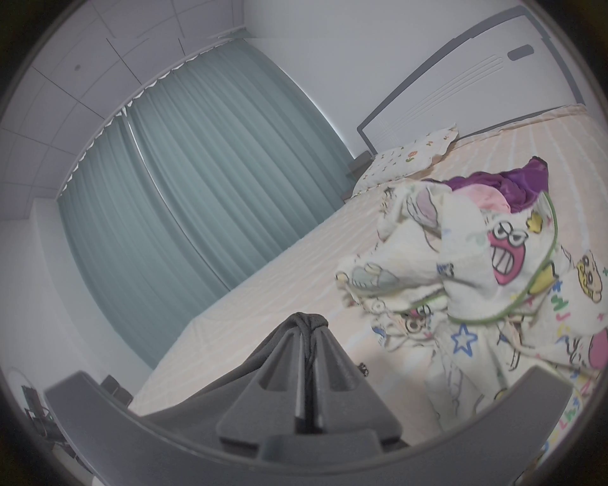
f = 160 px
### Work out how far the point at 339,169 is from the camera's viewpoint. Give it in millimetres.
1516 millimetres.

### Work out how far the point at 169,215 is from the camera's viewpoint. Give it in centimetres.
119.9 centimetres.

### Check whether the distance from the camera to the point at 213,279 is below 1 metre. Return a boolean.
False

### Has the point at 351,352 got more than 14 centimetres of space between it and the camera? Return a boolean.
True

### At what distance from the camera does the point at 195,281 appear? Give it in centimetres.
130.1 centimetres.

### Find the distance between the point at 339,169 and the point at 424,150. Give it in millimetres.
1017 millimetres.

